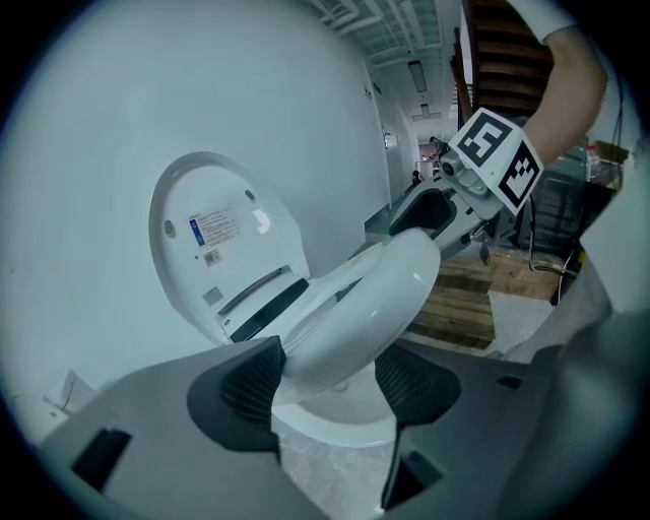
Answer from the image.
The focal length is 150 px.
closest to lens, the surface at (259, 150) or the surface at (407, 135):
surface at (259, 150)
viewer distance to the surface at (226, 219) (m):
0.41
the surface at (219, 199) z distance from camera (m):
0.40
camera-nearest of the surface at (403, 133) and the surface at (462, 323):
surface at (462, 323)
